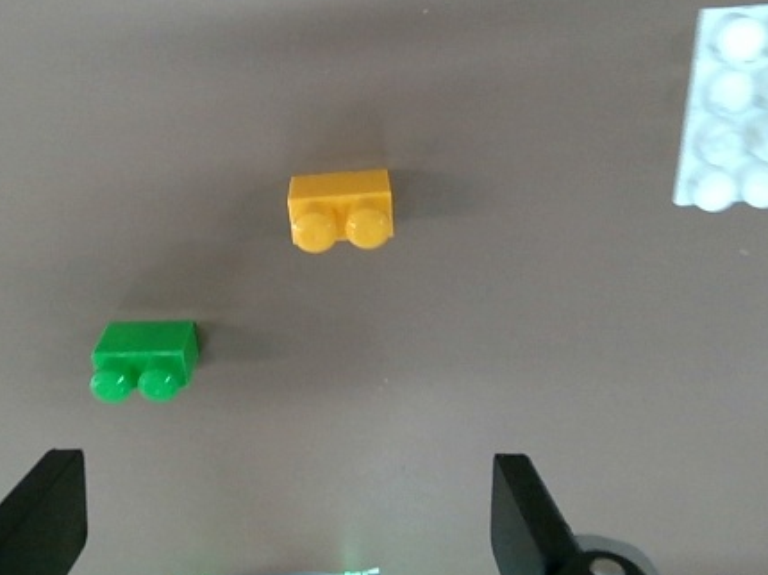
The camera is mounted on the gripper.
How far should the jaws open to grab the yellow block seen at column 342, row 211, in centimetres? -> 6 cm
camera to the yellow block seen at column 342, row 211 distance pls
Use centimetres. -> 41 cm
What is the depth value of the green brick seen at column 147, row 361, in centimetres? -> 46 cm
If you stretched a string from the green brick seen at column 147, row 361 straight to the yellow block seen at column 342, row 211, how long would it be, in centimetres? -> 17 cm
